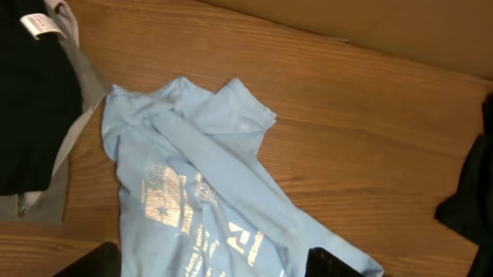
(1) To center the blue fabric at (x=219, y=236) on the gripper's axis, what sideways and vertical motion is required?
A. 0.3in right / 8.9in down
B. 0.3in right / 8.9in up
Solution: A
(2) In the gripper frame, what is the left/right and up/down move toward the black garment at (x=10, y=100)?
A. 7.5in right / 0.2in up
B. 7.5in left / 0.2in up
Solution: B
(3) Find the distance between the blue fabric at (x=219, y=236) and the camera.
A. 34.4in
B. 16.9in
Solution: B
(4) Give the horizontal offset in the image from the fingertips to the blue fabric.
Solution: 0.3in right
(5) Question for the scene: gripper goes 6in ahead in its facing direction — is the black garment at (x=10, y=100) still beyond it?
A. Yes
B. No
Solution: A
